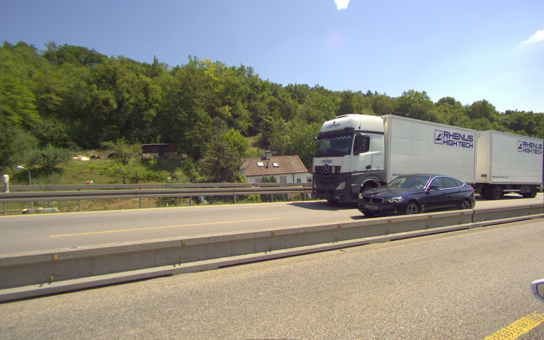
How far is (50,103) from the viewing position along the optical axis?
58.3 metres

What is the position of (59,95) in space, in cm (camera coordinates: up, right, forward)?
(1548, -4505, 5843)

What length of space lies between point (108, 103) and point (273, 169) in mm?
38753

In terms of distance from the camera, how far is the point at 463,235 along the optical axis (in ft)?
21.8

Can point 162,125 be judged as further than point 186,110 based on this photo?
Yes

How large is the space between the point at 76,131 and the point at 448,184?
6575 cm

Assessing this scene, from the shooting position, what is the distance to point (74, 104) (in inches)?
2407

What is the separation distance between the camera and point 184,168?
176 ft

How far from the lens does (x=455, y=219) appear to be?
7.75m

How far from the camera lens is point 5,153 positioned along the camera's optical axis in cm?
4050

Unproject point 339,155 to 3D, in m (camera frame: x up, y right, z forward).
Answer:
(0.70, 2.94, 12.66)

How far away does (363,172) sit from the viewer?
11854 mm

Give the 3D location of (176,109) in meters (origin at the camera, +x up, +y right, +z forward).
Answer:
(11.89, -19.16, 54.84)

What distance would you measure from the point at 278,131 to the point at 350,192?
187 feet

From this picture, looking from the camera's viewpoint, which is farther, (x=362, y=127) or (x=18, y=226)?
(x=362, y=127)

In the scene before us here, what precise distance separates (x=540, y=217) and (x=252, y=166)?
129 feet

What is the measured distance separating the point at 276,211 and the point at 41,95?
66.7m

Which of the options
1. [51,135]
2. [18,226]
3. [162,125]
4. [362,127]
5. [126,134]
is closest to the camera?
[18,226]

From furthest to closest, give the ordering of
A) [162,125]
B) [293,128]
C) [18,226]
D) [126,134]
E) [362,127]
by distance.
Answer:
[293,128] → [162,125] → [126,134] → [362,127] → [18,226]

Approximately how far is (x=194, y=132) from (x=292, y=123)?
90.7 ft

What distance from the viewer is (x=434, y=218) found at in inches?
287

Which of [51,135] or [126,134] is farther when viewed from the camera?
[126,134]

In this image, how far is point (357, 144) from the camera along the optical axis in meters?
14.6
